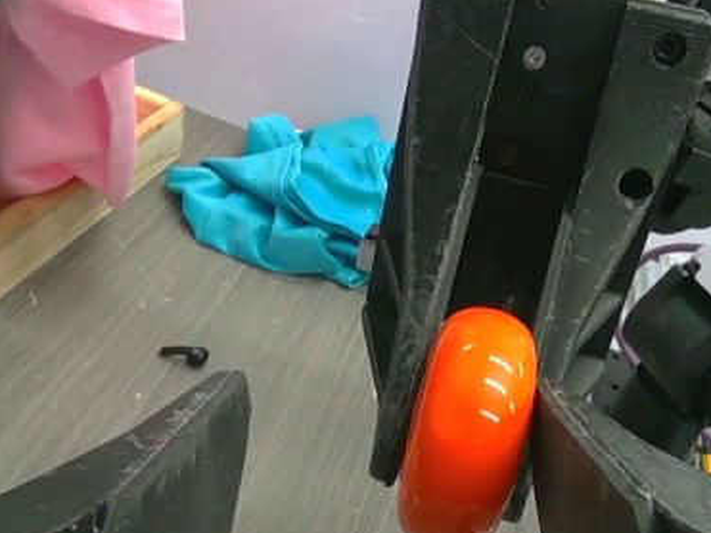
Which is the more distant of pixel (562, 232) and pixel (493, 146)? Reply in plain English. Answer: Farther: pixel (493, 146)
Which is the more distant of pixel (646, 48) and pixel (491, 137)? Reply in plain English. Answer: Farther: pixel (491, 137)
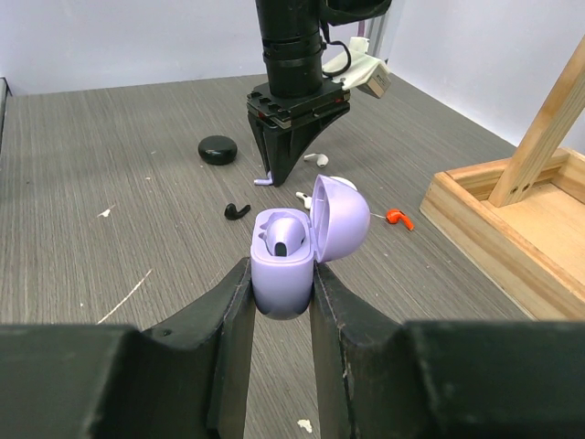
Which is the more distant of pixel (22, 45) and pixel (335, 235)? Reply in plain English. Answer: Farther: pixel (22, 45)
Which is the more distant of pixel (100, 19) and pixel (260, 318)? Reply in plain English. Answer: Farther: pixel (100, 19)
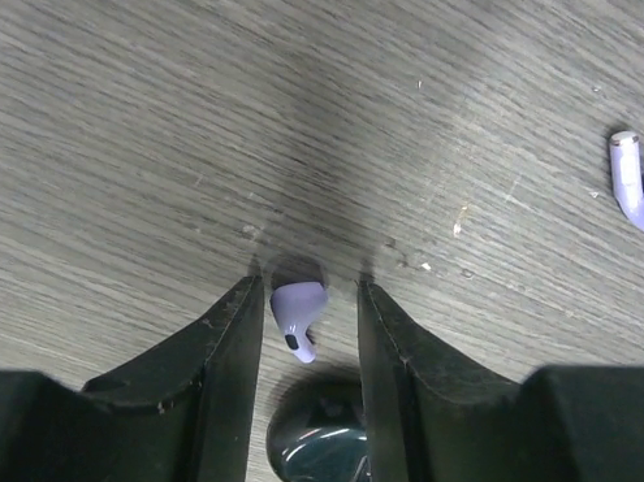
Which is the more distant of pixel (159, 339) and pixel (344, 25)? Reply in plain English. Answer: Farther: pixel (159, 339)
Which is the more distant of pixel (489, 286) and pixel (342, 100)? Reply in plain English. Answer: Farther: pixel (489, 286)
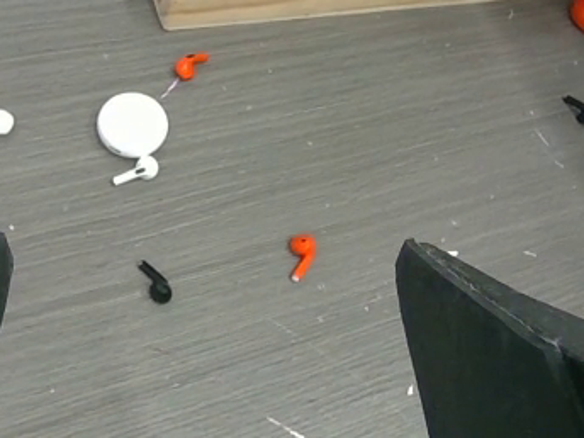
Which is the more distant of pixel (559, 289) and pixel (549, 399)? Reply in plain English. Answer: Farther: pixel (559, 289)
